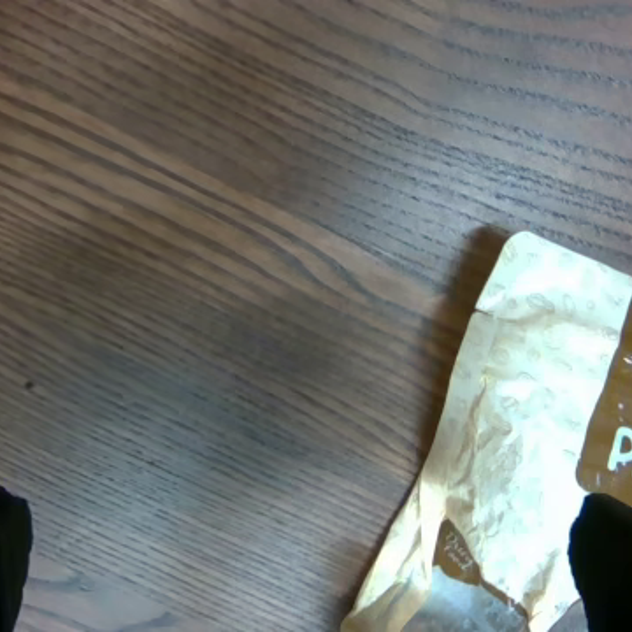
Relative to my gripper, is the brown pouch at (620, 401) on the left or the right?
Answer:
right
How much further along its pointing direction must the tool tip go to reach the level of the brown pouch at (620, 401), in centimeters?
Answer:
7.4
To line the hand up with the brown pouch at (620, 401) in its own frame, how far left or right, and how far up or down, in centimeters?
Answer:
right 10.1 and down 2.7
